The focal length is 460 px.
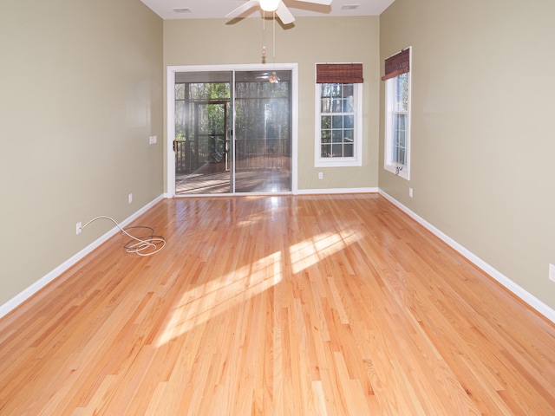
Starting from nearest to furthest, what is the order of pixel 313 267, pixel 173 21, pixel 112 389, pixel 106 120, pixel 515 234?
pixel 112 389
pixel 515 234
pixel 313 267
pixel 106 120
pixel 173 21

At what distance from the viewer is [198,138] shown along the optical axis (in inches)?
311

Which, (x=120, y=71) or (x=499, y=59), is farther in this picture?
(x=120, y=71)

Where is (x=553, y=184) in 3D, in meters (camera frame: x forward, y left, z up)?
(2.96, -1.79, 0.15)

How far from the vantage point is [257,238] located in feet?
16.8

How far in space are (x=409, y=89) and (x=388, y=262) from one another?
9.38 feet

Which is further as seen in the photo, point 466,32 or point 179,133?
point 179,133

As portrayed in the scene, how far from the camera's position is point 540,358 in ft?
8.14

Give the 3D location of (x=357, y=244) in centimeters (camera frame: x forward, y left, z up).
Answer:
(479, -84, -39)

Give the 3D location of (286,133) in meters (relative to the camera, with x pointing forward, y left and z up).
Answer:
(7.95, -0.16, 1.29)

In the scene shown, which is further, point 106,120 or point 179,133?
point 179,133

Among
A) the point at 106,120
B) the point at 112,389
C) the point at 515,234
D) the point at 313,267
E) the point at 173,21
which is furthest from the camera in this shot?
the point at 173,21

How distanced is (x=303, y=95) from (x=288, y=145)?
0.88m

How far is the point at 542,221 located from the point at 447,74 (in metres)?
2.21

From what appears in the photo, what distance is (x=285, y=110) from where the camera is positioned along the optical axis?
7906 millimetres

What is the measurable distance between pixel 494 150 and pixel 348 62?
4.40 meters

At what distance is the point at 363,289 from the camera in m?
3.55

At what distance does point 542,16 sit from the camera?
119 inches

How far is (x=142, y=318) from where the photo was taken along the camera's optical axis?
3049 mm

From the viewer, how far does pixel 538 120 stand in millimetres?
3121

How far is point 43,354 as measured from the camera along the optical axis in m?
2.54

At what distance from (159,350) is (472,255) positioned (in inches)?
116

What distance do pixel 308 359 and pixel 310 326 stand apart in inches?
16.8
